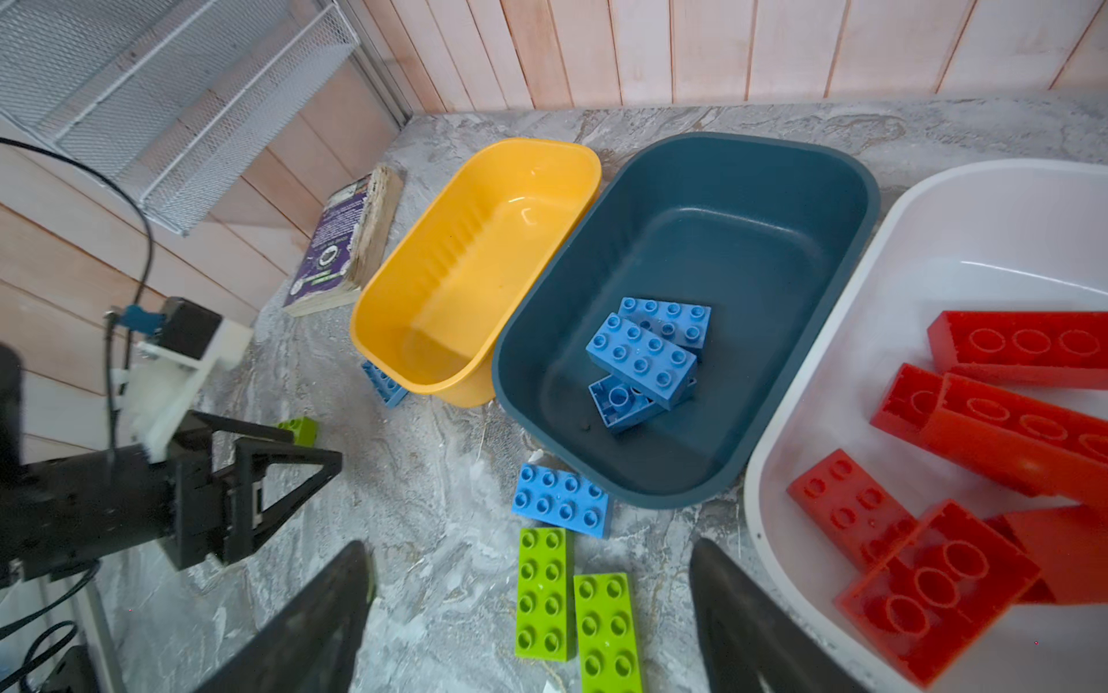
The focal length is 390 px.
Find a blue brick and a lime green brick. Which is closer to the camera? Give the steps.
Blue brick: at (556, 499), depth ~ 25.4 cm
Lime green brick: at (602, 593), depth ~ 21.9 cm
Compare the depths: 21.9 < 25.4
Answer: lime green brick
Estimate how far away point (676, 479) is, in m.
0.245
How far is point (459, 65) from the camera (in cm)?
57.4
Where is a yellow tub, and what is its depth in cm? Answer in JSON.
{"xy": [440, 299], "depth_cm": 41.0}
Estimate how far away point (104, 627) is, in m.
0.383
